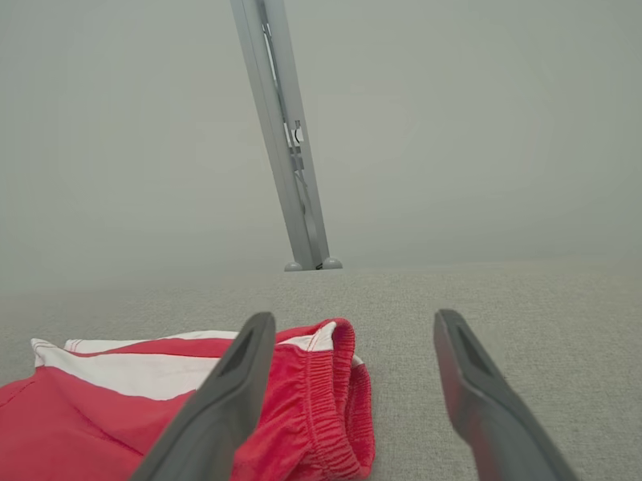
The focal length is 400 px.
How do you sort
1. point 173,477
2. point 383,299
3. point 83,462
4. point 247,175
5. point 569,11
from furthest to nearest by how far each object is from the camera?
1. point 247,175
2. point 569,11
3. point 383,299
4. point 83,462
5. point 173,477

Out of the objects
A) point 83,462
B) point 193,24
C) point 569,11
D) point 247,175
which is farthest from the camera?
point 247,175

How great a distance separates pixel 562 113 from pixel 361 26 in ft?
1.064

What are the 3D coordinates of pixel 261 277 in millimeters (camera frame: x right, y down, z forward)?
(-74, 47, 491)

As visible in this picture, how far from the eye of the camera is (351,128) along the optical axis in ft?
2.220

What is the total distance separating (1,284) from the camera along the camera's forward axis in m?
1.000

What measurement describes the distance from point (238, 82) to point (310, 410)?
1.981 feet

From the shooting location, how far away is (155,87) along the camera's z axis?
2.339 ft

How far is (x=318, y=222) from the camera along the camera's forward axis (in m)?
0.763

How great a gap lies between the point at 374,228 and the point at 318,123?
20.7 centimetres

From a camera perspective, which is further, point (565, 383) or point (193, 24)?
point (193, 24)

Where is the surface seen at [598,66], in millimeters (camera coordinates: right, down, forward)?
(388, -246, 550)

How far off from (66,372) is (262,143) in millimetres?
496

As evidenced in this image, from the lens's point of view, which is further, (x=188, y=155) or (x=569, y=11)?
(x=188, y=155)

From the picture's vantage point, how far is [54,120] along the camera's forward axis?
778 millimetres

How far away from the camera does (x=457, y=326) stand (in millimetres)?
92

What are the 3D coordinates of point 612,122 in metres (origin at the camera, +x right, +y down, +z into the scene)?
(0.431, -0.177, 0.572)

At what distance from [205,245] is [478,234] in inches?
20.98

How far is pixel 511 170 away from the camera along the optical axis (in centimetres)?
63.7

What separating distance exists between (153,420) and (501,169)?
609mm

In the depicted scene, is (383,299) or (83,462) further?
(383,299)

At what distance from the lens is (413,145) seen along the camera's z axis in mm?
662

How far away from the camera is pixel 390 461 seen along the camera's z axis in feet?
0.716
